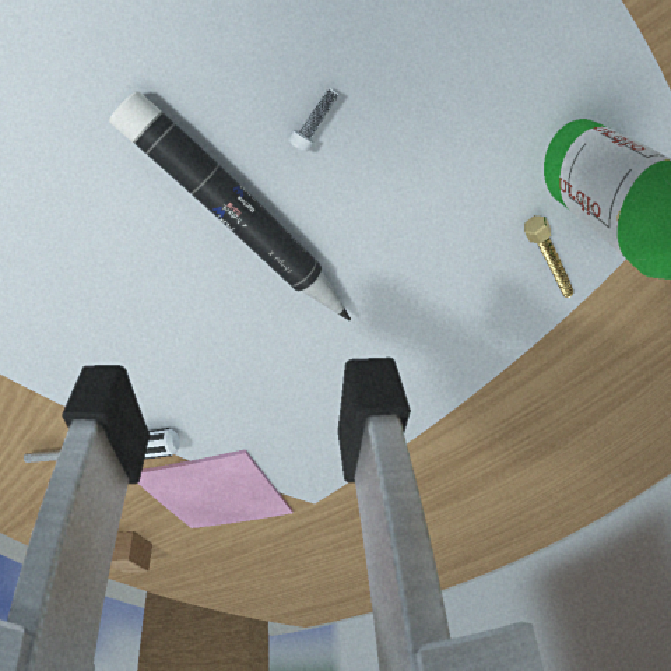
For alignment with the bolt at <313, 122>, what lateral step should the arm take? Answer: right 25 mm
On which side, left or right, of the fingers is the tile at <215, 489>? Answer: left
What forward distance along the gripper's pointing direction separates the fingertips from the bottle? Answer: approximately 45 mm
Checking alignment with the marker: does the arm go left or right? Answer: left
